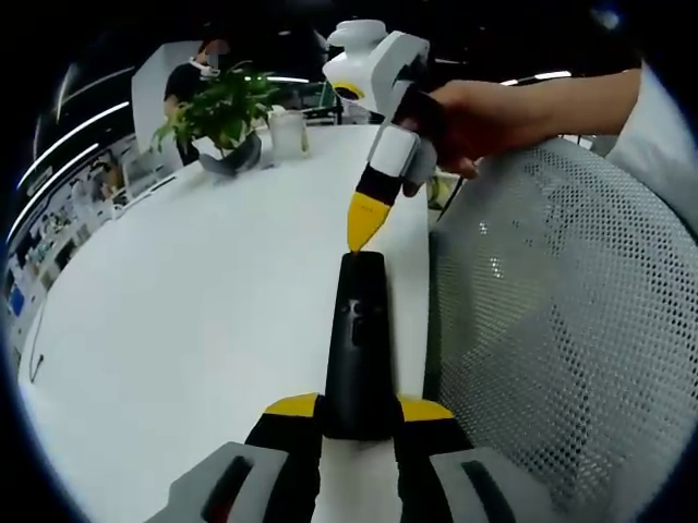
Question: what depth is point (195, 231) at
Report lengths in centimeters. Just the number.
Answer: 27.9

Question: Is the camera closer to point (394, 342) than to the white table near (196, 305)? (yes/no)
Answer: Yes.

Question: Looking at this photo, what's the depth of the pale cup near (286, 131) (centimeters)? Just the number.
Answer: 46.7

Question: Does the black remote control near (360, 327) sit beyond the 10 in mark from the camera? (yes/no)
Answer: No.

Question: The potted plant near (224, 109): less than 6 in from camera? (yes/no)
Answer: No.

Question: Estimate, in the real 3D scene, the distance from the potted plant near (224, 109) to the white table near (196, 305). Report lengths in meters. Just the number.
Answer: 0.531

